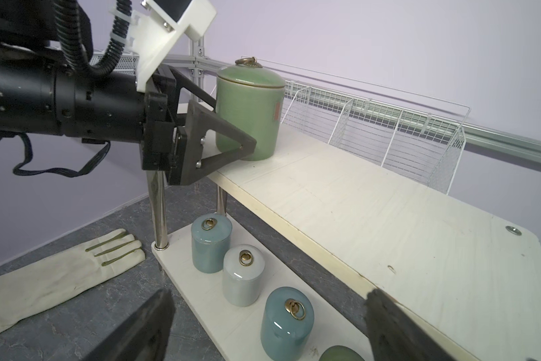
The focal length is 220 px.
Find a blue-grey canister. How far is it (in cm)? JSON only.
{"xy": [211, 243], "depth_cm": 41.9}
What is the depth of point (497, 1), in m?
0.36
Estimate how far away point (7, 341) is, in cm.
37.3
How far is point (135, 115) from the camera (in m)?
0.17
